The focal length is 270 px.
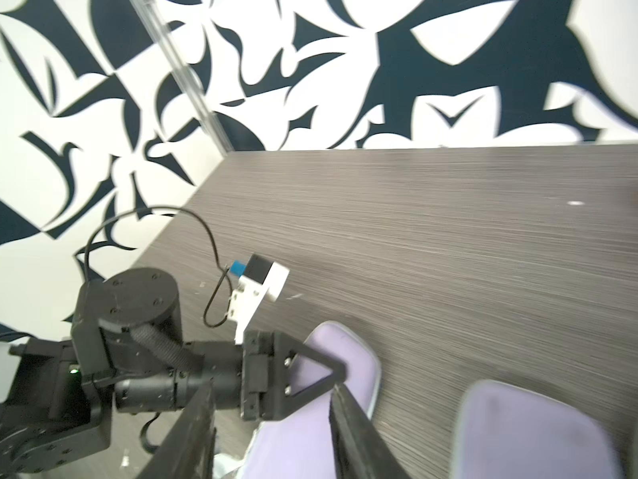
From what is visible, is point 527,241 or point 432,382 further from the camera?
point 527,241

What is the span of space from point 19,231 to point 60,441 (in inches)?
19.64

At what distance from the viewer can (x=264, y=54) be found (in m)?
0.557

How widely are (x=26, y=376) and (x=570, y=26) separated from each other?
646 millimetres

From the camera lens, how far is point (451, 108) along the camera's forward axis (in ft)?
1.594

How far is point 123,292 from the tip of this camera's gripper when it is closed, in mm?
152

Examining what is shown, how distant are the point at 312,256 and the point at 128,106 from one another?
55.4 cm

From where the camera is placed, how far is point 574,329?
0.936 ft

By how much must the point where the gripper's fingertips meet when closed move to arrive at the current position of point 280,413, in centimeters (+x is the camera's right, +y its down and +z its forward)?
(-1.9, 7.8, 11.7)

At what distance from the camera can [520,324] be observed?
0.979ft

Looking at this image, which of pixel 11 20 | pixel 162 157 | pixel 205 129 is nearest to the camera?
pixel 11 20

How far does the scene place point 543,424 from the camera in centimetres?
21.8

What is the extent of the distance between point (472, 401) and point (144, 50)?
83.7cm

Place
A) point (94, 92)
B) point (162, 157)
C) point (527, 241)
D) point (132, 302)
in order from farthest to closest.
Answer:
1. point (162, 157)
2. point (94, 92)
3. point (527, 241)
4. point (132, 302)

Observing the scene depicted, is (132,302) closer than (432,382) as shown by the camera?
Yes

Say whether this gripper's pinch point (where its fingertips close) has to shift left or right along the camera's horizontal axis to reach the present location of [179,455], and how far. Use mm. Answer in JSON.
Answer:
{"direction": "left", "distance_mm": 22}

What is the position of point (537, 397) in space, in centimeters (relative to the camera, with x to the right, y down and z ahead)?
(16.5, 11.4, 23.2)

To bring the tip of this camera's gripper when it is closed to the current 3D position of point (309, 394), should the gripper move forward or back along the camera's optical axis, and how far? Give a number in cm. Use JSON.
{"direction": "forward", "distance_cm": 13.3}

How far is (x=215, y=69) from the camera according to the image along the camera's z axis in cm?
63.2

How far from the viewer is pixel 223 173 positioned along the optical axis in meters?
0.718

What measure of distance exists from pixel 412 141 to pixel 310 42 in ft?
0.853

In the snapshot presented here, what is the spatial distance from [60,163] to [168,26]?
388mm

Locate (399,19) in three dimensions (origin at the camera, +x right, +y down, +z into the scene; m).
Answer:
(0.117, -0.311, 0.431)

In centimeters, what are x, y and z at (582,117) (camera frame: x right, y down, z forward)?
(36.1, -15.7, 43.2)

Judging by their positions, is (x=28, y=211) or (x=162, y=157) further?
(x=162, y=157)

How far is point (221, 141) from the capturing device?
0.775 meters

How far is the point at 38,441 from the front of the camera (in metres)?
0.156
